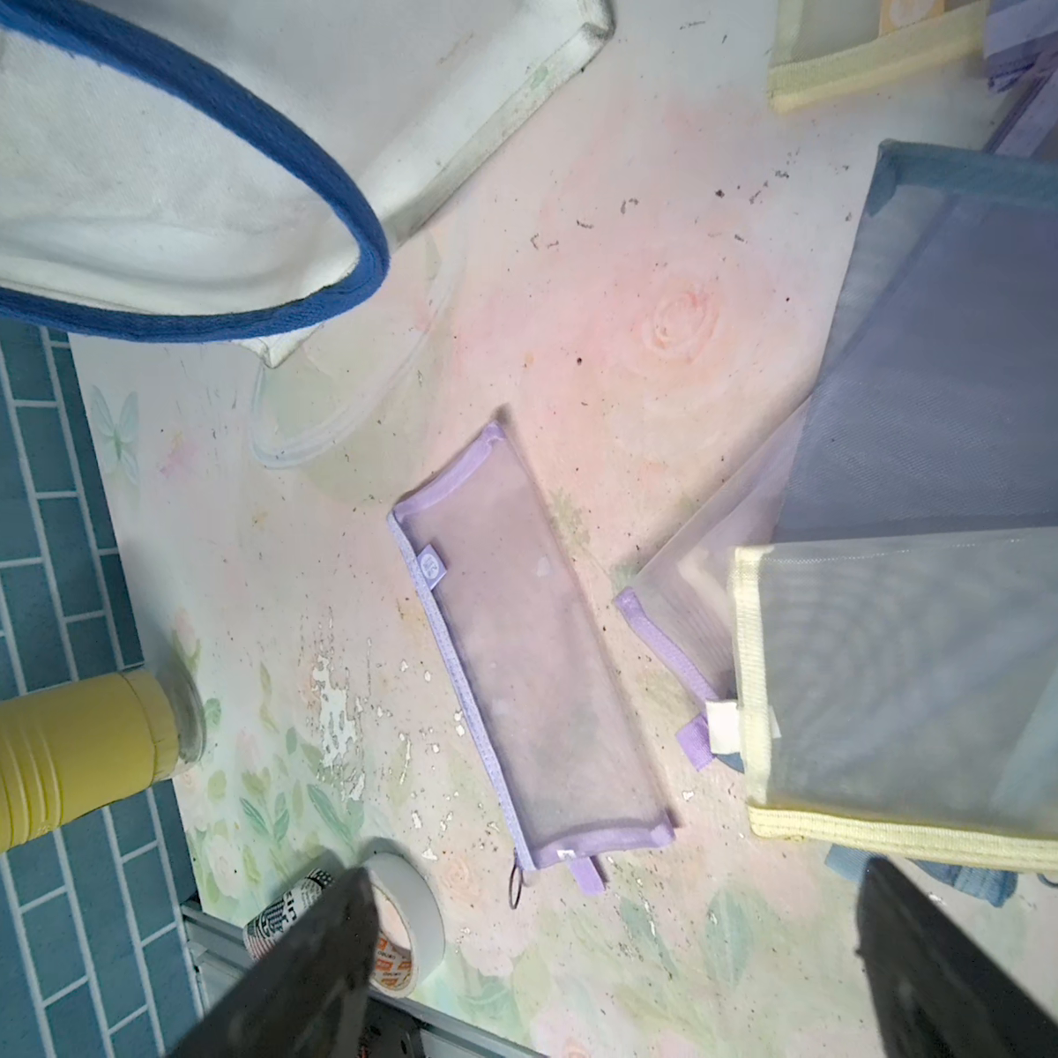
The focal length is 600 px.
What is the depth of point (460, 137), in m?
0.316
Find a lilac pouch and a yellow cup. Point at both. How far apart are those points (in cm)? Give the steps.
Lilac pouch: at (509, 614), depth ≈ 35.6 cm
Yellow cup: at (68, 747), depth ≈ 50.0 cm
Difference across the image ≈ 41.2 cm
Depth difference = 50.0 - 35.6 = 14.4 cm
Straight-line distance = √(difference across the image² + depth difference²) = √(41.2² + 14.4²) = 43.6 cm
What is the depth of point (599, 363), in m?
0.302
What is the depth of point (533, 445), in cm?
33.0
